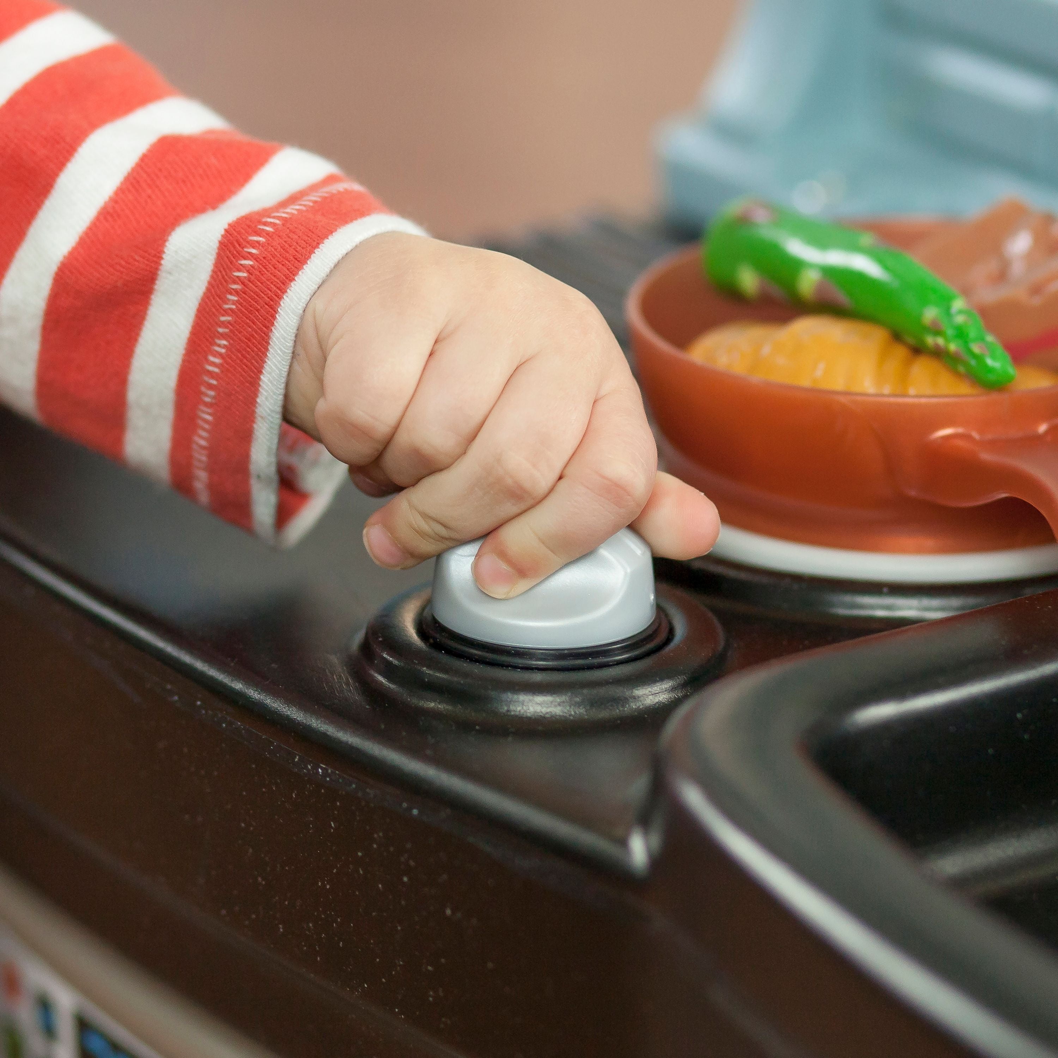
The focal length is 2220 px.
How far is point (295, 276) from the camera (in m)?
0.40
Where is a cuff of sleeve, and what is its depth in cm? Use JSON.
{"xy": [281, 445], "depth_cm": 44.7}
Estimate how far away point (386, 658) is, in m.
0.40
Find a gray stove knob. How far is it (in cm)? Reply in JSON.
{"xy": [553, 601], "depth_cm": 39.1}
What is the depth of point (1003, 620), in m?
0.39
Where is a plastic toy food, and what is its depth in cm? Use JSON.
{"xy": [851, 284], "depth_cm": 45.3}
